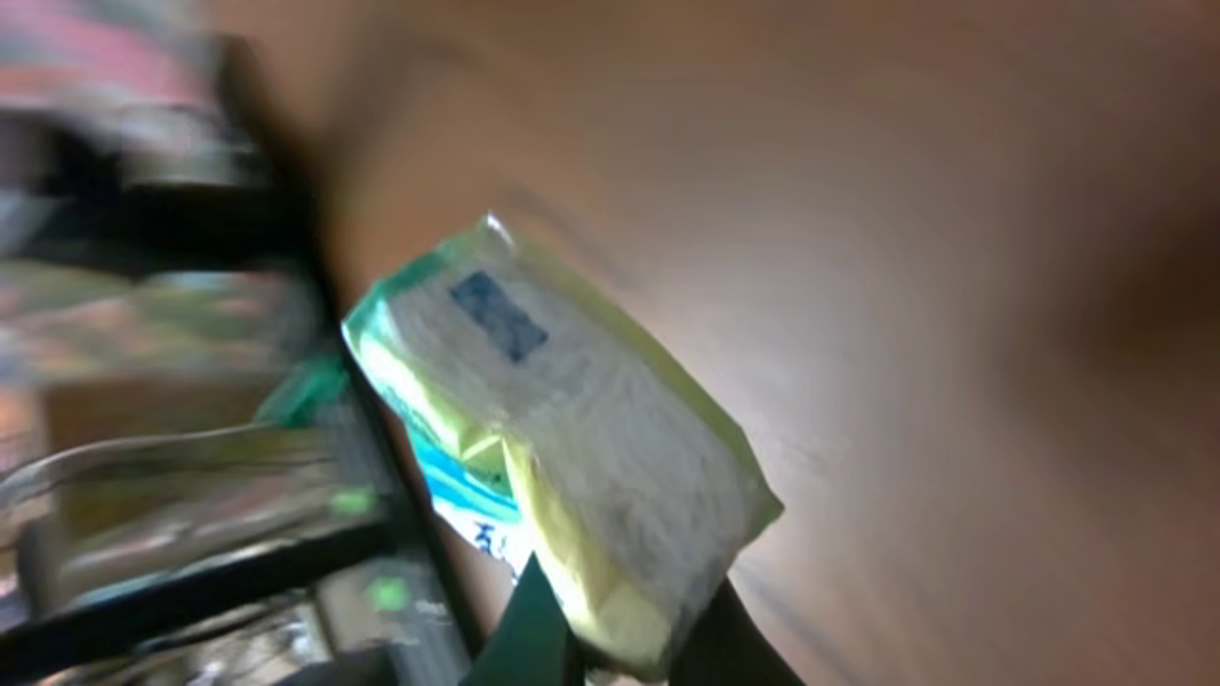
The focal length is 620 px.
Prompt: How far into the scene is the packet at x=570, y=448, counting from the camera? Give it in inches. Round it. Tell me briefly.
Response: From the lens, the packet at x=570, y=448 is about 3 in away.

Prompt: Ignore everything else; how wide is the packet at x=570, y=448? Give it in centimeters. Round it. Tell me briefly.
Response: Width-wise, the packet at x=570, y=448 comes in at 3 cm.

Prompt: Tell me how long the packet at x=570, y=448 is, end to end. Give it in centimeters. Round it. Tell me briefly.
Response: Taking its longest dimension, the packet at x=570, y=448 measures about 6 cm.

